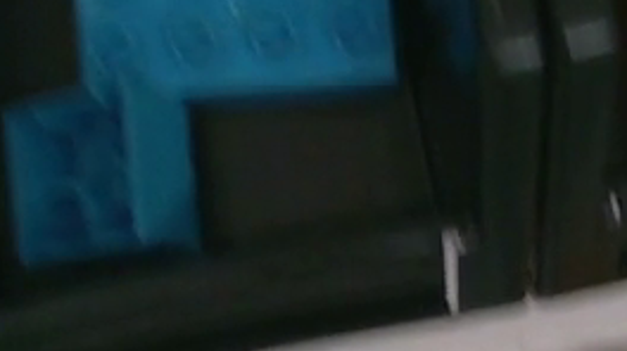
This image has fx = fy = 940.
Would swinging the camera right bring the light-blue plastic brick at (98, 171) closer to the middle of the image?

no

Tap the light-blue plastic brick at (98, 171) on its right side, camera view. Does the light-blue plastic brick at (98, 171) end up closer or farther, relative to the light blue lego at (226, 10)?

farther

